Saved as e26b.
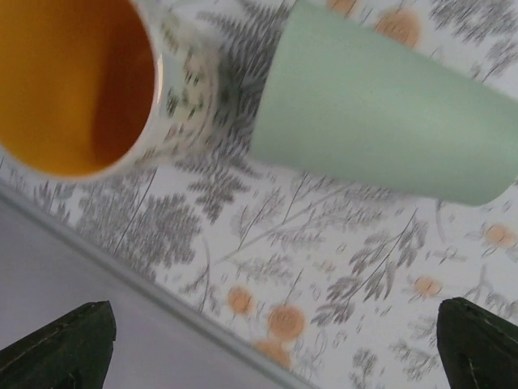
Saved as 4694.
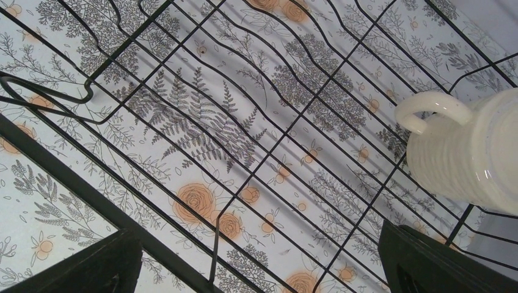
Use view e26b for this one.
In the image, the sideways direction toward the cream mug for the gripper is left.
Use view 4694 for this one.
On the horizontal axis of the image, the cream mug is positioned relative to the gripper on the right.
